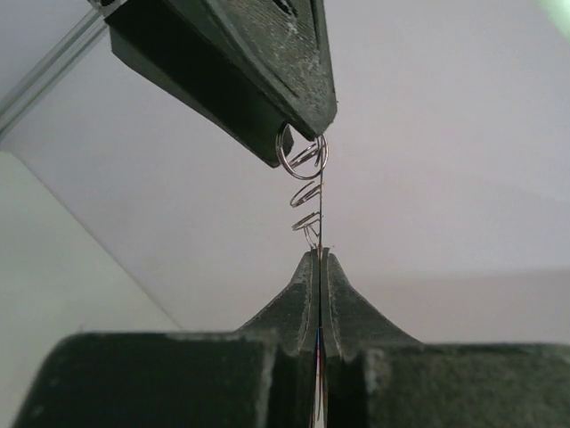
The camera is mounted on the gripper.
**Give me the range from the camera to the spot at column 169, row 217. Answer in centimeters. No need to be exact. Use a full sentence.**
Relative to the camera, the spot at column 169, row 217 sits at a depth of 79 centimeters.

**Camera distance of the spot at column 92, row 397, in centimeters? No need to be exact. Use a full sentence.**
Seen from the camera, the spot at column 92, row 397 lies at a depth of 3 centimeters.

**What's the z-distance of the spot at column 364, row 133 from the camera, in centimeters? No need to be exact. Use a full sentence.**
From where the picture was taken, the spot at column 364, row 133 is about 73 centimeters away.

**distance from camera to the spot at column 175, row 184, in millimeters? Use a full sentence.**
Looking through the camera, the spot at column 175, row 184 is about 782 millimeters away.

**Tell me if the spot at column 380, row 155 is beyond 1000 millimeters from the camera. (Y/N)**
N

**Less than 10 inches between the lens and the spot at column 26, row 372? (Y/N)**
N

